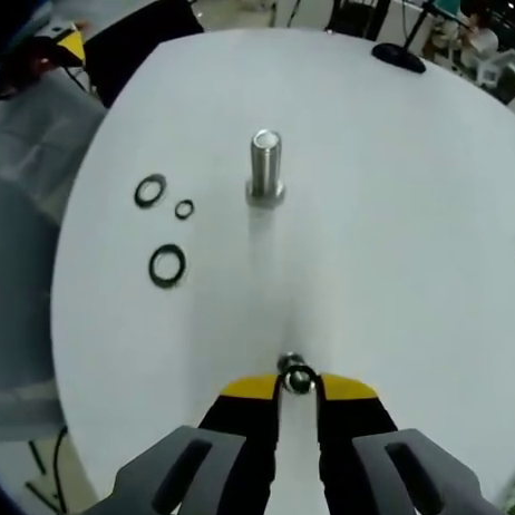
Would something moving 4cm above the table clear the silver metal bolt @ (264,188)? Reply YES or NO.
NO
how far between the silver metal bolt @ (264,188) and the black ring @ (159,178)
Roughly 10.5cm
